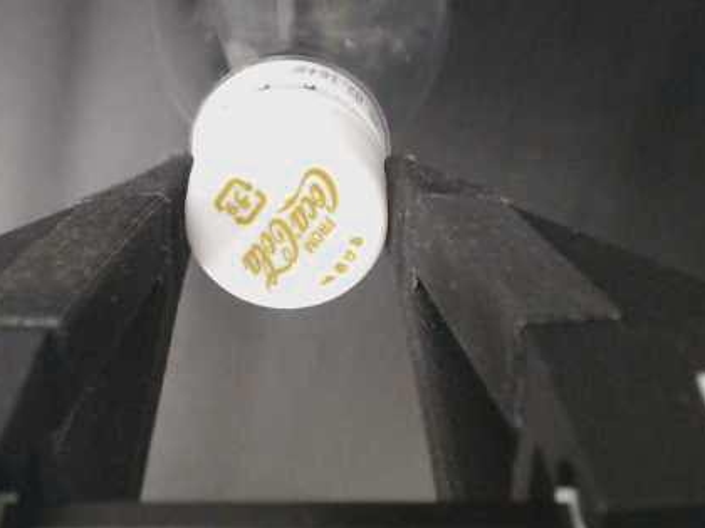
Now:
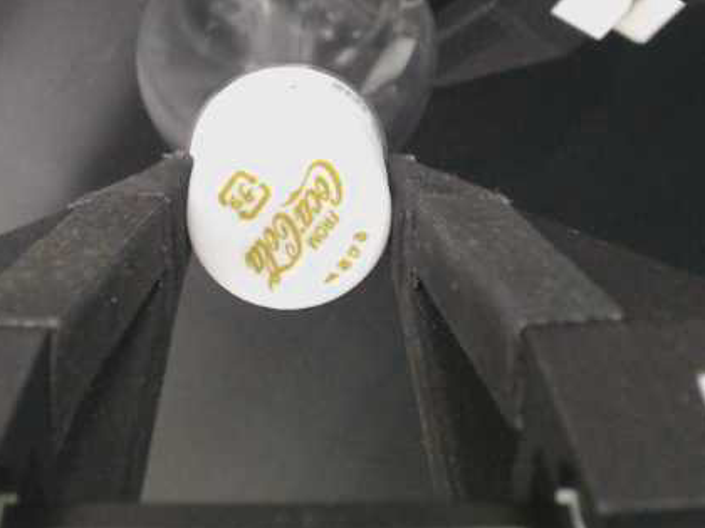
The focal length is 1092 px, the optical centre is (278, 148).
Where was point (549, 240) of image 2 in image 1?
on the gripper
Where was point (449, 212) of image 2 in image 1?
on the gripper
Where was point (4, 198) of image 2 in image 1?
hidden
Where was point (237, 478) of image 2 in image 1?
hidden
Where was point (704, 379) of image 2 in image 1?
on the gripper
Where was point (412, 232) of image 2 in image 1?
on the gripper
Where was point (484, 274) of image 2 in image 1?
on the gripper
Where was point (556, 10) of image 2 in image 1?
out of view
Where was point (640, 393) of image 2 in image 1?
on the gripper
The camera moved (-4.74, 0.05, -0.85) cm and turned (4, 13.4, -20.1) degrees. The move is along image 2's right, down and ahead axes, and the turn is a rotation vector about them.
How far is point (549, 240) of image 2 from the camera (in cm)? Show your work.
Match in image 1: it moves with the camera, so can't triangulate
Depth by eye: about 11.1 cm
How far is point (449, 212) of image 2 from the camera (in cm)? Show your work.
Match in image 1: it moves with the camera, so can't triangulate
Depth by eye: about 12.3 cm
